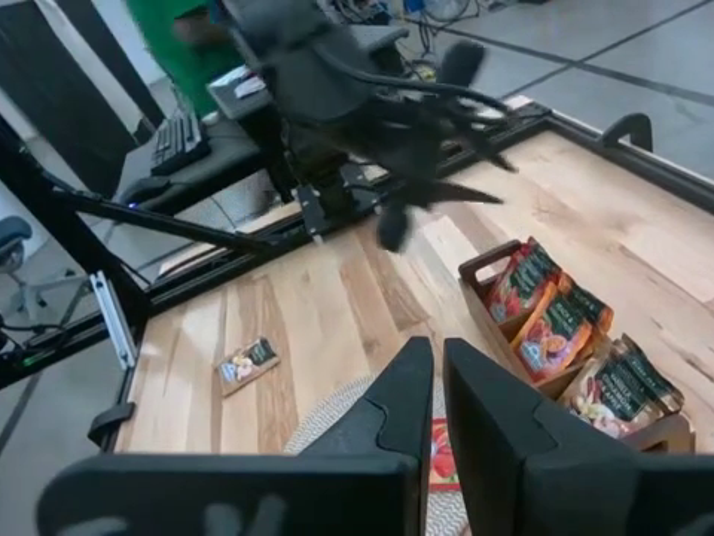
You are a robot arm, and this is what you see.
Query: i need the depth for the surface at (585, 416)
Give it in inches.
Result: 13.2 in
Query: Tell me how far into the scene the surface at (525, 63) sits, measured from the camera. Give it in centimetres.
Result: 340.8 cm
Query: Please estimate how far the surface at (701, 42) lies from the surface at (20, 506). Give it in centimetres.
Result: 399.6 cm
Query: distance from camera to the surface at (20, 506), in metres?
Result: 1.793 m
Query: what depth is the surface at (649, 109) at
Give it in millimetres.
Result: 2354 mm
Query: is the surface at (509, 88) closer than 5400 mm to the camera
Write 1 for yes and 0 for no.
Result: 1
